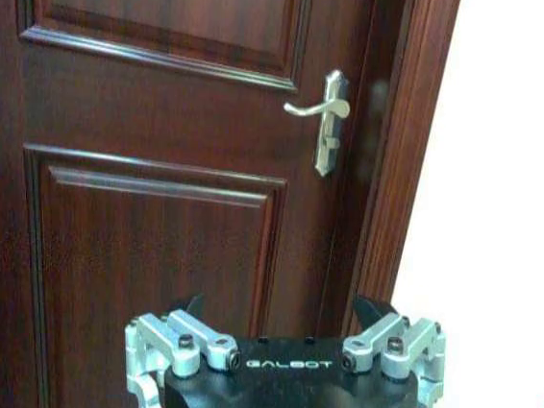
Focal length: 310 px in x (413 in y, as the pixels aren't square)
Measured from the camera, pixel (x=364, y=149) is 581 mm away.
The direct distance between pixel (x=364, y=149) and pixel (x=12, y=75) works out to 605 mm.
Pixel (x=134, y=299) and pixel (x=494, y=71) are 748 mm apart.
